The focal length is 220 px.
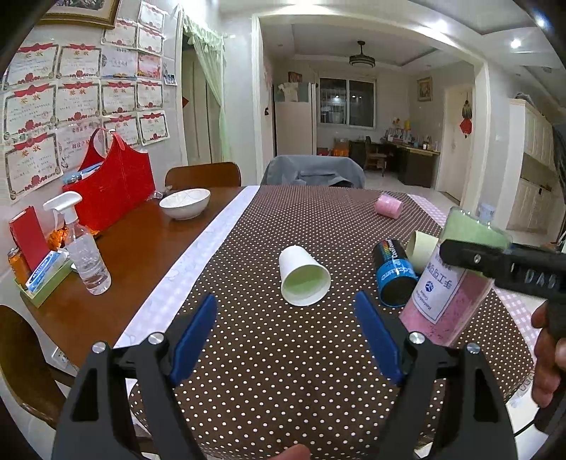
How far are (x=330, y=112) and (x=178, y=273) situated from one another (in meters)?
5.06

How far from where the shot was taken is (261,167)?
7.978ft

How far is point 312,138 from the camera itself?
3562mm

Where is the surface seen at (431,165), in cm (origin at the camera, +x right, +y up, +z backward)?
(274.4, 134.1, -324.8)

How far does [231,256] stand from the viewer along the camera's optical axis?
17.23 inches

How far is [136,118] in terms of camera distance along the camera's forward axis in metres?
0.85

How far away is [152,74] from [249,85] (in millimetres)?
1327

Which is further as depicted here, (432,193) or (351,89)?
(351,89)

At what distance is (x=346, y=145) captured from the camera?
4.51 m

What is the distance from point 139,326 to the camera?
10.33 inches

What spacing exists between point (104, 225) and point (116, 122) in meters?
0.57

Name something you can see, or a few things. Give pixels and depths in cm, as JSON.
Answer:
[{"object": "cup", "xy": [304, 280], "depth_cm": 31.8}, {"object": "brown cloth", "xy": [283, 354], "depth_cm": 24.2}]

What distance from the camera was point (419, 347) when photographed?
6.5 cm

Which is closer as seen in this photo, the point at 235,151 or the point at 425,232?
the point at 425,232

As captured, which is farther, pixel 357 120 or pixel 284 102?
pixel 357 120

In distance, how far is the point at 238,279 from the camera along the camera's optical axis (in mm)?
373

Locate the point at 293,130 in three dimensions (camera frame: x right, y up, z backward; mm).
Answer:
(154, 1890, -3527)

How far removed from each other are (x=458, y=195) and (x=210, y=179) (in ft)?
13.05
